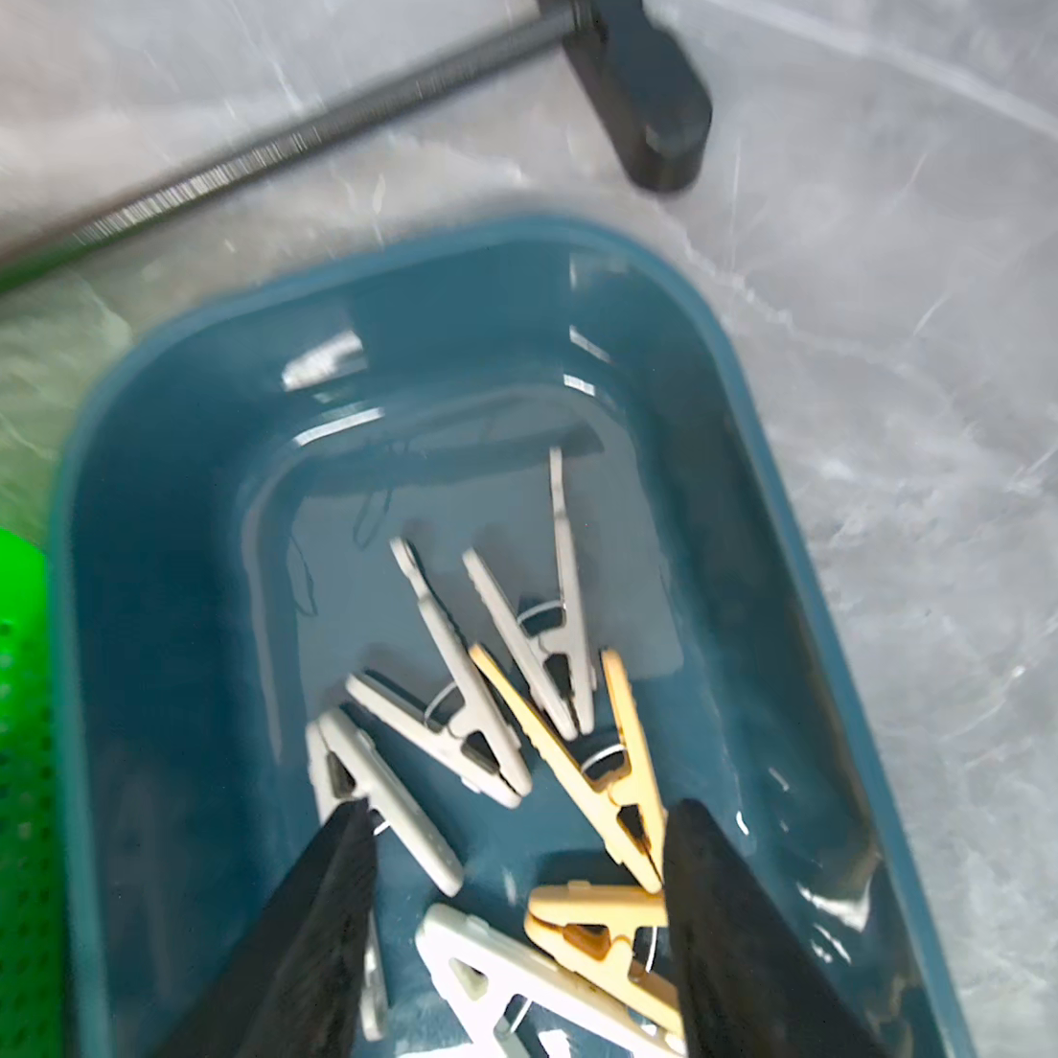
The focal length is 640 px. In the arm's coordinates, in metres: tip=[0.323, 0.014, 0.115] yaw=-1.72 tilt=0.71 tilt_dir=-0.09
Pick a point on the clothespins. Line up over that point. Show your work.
Clothespins: pixel (516, 704)
Spot straight below the gripper: (537, 742)
Gap right in the image ≈ -0.006 m
Gap up in the image ≈ 0.009 m
Image right, in the arm's axes = (cos(yaw), sin(yaw)) = (cos(-1.72), sin(-1.72)) = (-0.149, -0.989)
Image up, in the arm's axes = (-sin(yaw), cos(yaw)) = (0.989, -0.149)
Move = gap right × image right + gap up × image up = -0.006 × (-0.149, -0.989) + 0.009 × (0.989, -0.149) = (0.010, 0.005) m
New position = tip + move = (0.323, 0.014) + (0.010, 0.005) = (0.333, 0.019) m
Distance to move = √(0.010² + 0.005²) = 0.011 m
Lined up already (within 0.02 m)? 0.011 < 0.02, so yes
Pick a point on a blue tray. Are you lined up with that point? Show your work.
Blue tray: pixel (175, 505)
Spot straight below the gripper: (537, 742)
Gap right in the image ≈ -0.102 m
Gap up in the image ≈ 0.060 m
Image right, in the arm's axes = (cos(yaw), sin(yaw)) = (cos(-1.72), sin(-1.72)) = (-0.149, -0.989)
Image up, in the arm's axes = (-sin(yaw), cos(yaw)) = (0.989, -0.149)
Move = gap right × image right + gap up × image up = -0.102 × (-0.149, -0.989) + 0.060 × (0.989, -0.149) = (0.075, 0.092) m
New position = tip + move = (0.323, 0.014) + (0.075, 0.092) = (0.398, 0.106) m
Distance to move = √(0.075² + 0.092²) = 0.119 m
Lined up (within 0.02 m)? 0.119 ≥ 0.02, so no
